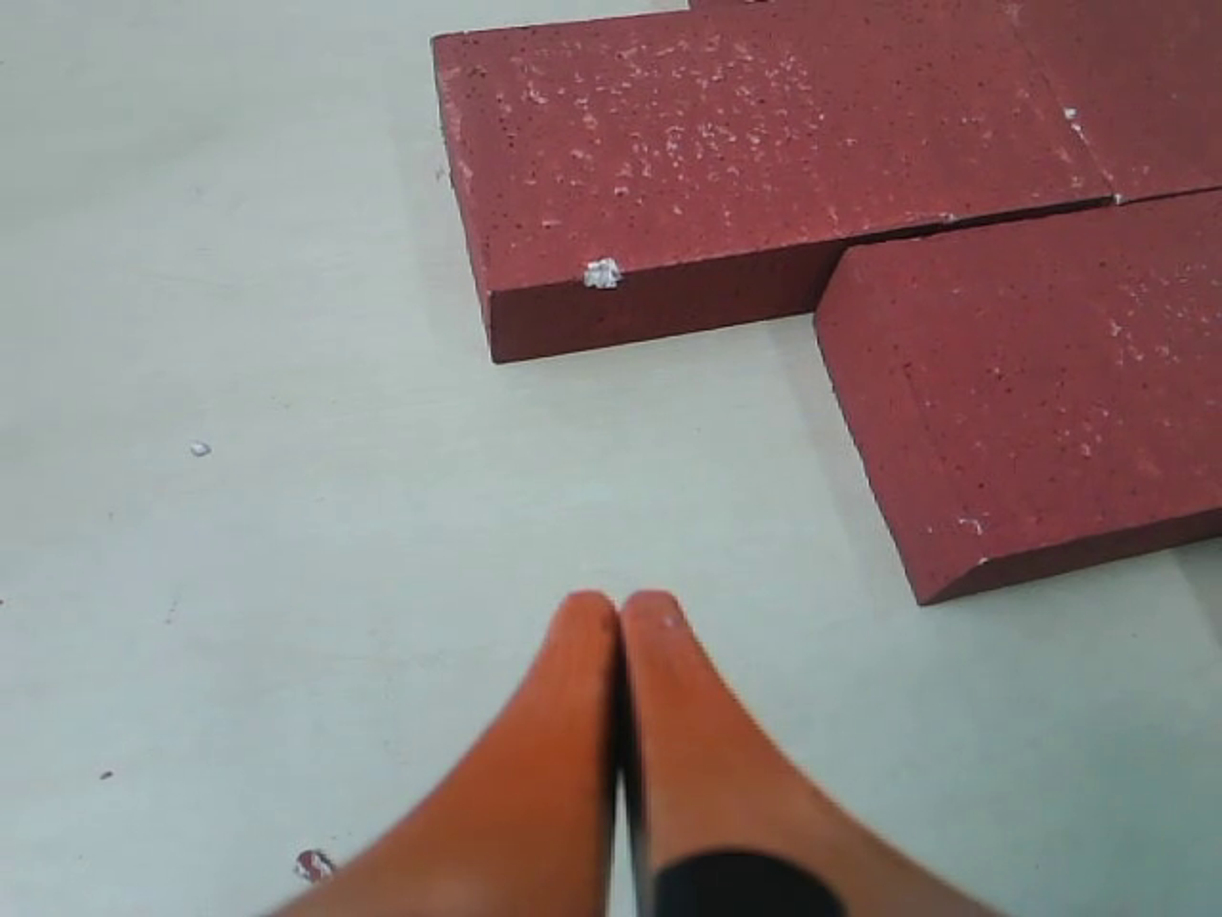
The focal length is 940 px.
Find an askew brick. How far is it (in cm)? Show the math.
Pixel: (1024, 367)
Opposite edges: (1013, 224), (1066, 570)
Apparent size = √((1066 - 1013)² + (570 - 224)²) = 350 px
Actual size ≈ 12.4 cm
Distance from the camera = focal length × actual size / apparent size = 940 × 12.4 / 350 = 33.3 cm
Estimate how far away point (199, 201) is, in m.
0.376
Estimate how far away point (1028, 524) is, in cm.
29.1
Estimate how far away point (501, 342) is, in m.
0.342
